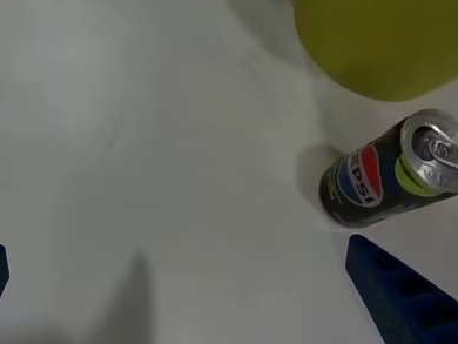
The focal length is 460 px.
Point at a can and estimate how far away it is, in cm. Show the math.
Position in the image: (425, 157)
Opposite edges: (382, 135), (408, 209)
Size in the image = √((408 - 382)² + (209 - 135)²) = 78 px
Physical size ≈ 4.8 cm
Distance from the camera = focal length × physical size / size in the image = 460 × 4.8 / 78 = 28.3 cm
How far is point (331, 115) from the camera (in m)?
0.38
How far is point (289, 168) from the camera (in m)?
0.36
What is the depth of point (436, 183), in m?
0.25
